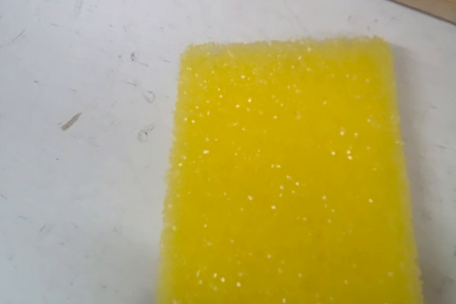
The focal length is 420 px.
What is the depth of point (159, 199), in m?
0.141
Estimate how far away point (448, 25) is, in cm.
15.2
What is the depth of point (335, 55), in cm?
13.0
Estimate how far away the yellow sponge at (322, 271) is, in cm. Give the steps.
Physical span ~ 6.8 cm
Edge pixels: (160, 266), (419, 275)
Apparent span = sqrt((419 - 160)**2 + (275 - 266)**2) = 259 px
Distance = focal length * physical span / apparent span = 420 * 6.8 / 259 = 11.0 cm
